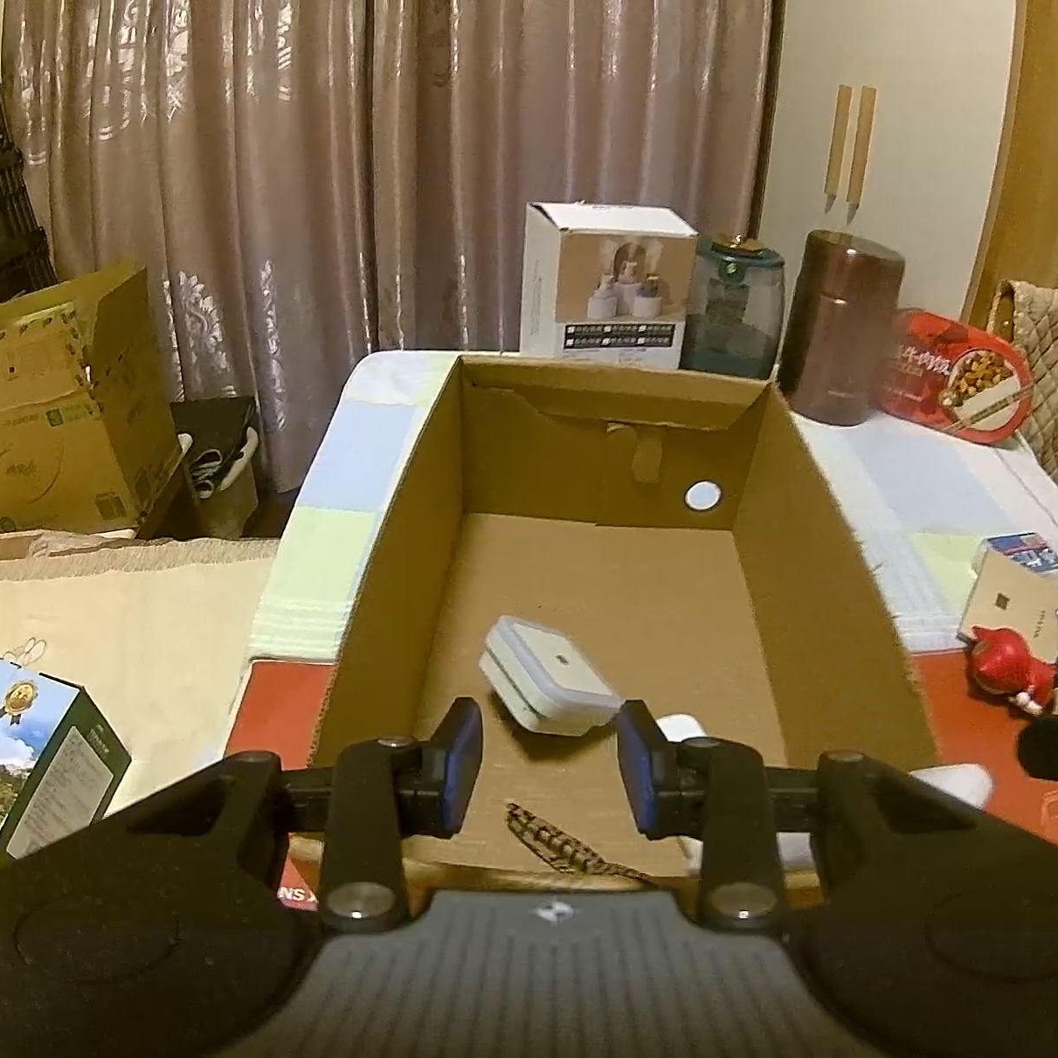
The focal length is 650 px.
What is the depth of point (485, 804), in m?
0.312
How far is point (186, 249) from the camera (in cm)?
128.2
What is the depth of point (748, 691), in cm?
37.6
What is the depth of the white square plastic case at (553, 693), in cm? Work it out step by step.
True size ≈ 7.4 cm
Endpoints: (495, 623), (586, 732)
Size in the image = √((586 - 495)² + (732 - 623)²) = 142 px
Distance from the camera = focal length × true size / size in the image = 650 × 7.4 / 142 = 33.9 cm
